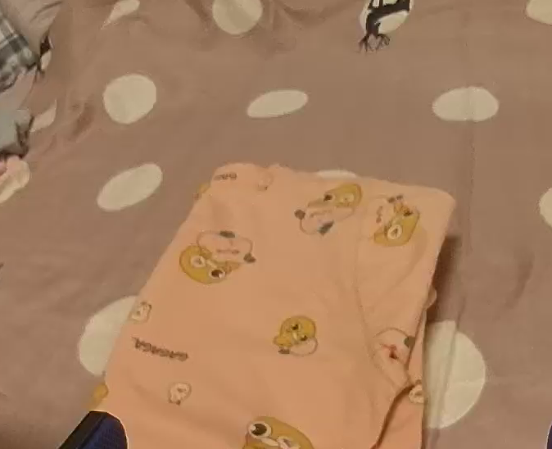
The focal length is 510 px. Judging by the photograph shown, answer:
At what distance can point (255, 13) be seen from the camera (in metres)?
0.62

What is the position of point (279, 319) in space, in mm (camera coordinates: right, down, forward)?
(2, 53, 282)

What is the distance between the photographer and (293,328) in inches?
10.81

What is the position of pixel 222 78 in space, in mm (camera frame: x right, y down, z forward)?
(-68, -178, 601)

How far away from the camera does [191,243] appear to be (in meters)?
0.34

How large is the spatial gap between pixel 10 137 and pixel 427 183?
1.608ft

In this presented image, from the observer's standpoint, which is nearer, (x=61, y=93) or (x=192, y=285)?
(x=192, y=285)

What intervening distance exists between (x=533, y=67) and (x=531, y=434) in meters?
0.42

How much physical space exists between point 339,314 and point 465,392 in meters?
0.08

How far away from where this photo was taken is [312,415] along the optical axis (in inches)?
9.18

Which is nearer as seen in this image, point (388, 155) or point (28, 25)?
point (388, 155)

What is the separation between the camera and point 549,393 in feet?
0.74

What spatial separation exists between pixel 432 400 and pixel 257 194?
7.65 inches

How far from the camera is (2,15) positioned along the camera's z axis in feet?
2.85

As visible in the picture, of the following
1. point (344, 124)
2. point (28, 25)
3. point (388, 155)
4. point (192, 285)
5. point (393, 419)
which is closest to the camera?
point (393, 419)

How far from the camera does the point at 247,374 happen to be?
0.853ft

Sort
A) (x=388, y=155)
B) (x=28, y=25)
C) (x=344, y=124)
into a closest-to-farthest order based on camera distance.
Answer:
1. (x=388, y=155)
2. (x=344, y=124)
3. (x=28, y=25)

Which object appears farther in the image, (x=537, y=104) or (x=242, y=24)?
(x=242, y=24)

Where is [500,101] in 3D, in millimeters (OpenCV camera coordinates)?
(225, -131, 473)

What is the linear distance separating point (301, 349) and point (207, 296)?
0.241 ft

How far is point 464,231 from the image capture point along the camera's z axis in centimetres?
33.5

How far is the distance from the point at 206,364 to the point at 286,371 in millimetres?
47

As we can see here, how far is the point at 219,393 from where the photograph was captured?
0.837ft
